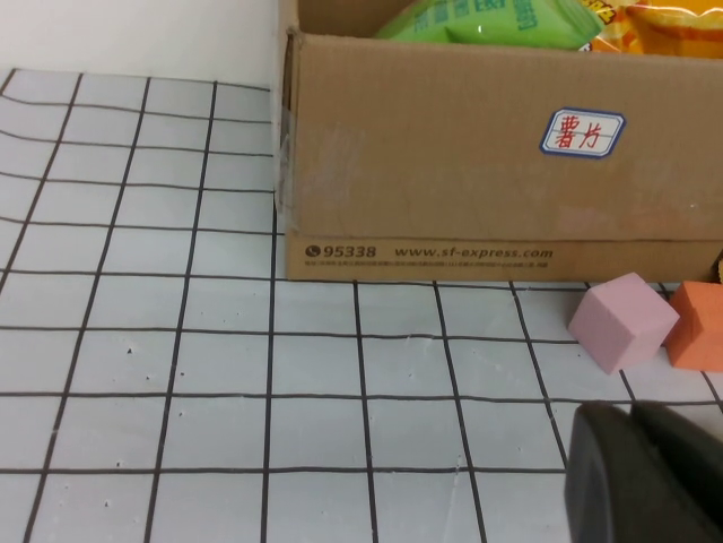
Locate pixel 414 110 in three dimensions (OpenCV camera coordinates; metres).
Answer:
(0.026, -0.080, 0.318)

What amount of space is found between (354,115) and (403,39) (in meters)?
0.048

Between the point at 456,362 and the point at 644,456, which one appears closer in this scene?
the point at 644,456

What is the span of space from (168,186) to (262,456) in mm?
212

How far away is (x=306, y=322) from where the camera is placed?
0.385 m

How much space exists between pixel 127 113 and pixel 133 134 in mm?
26

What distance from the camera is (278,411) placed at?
0.343 meters

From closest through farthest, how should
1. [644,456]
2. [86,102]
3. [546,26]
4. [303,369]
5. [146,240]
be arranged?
1. [644,456]
2. [546,26]
3. [303,369]
4. [146,240]
5. [86,102]

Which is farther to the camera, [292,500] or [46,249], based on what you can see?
[46,249]

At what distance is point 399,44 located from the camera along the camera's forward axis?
0.297 metres

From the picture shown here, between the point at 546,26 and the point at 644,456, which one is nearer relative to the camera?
the point at 644,456

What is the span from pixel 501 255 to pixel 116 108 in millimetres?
306

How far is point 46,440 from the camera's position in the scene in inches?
12.62

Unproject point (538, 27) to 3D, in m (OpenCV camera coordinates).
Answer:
(0.082, -0.115, 0.311)

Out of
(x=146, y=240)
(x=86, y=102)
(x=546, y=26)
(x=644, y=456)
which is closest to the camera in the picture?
(x=644, y=456)

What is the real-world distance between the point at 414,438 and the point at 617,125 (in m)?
0.182

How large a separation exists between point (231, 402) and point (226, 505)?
0.054 m

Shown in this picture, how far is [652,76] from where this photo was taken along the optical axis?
315 millimetres

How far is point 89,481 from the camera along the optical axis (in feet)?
1.014

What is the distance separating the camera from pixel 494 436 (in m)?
0.345

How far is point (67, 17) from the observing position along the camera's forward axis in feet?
1.641

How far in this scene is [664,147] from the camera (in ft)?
1.133

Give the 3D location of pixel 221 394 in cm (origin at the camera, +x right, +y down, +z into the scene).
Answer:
(-6.9, 5.7, 34.7)
